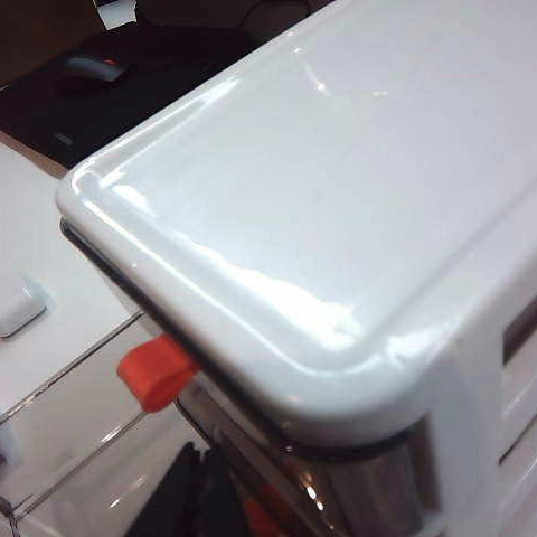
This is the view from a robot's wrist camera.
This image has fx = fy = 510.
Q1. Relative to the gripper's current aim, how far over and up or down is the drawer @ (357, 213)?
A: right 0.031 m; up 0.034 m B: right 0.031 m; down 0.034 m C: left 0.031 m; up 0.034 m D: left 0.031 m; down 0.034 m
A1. A

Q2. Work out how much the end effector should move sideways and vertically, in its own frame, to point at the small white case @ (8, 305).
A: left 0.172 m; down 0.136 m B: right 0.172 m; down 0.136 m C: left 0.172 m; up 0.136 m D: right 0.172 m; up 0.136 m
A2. A

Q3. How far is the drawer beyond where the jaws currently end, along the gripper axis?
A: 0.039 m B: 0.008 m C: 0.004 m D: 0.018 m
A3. A

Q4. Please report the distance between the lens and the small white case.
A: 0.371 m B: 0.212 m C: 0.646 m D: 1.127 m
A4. A

